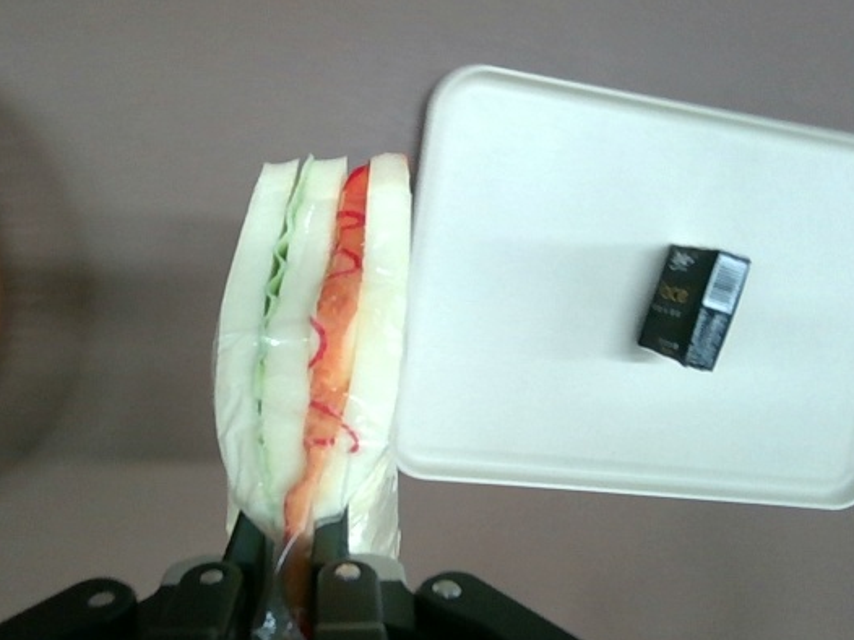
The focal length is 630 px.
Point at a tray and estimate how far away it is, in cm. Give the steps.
Position in the image: (560, 187)
Edges: (638, 492), (672, 103)
Size in pixels = √((672 − 638)² + (492 − 103)²) = 390 px
Physical size ≈ 26.7 cm
Depth = focal length × physical size ÷ size in pixels = 630 × 26.7 ÷ 390 = 43.1 cm
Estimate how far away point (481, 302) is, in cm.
41.0
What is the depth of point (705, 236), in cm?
42.6
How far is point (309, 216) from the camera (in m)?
0.163
